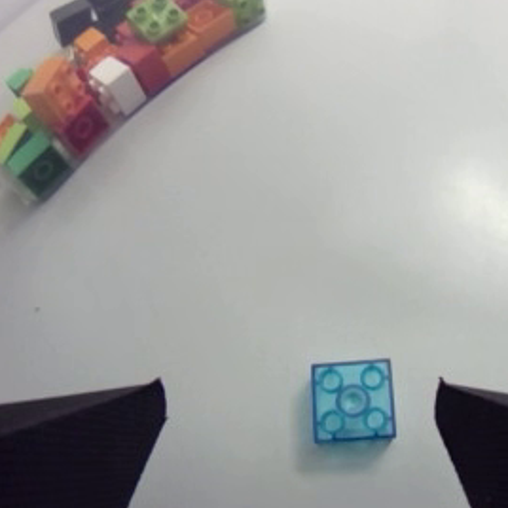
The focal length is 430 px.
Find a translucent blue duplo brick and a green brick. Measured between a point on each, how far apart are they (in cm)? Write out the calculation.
Translucent blue duplo brick: pixel (351, 383), depth ≈ 16.2 cm
Green brick: pixel (154, 18), depth ≈ 22.1 cm
Offset in the image plane ≈ 23.2 cm
Depth offset = 22.1 - 16.2 = 5.9 cm
Total distance = sqrt(offset in the image plane^2 + depth offset^2) = sqrt(23.2^2 + 5.9^2) = 23.9 cm
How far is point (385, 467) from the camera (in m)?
0.164
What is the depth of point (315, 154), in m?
0.229
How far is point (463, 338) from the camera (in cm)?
18.0
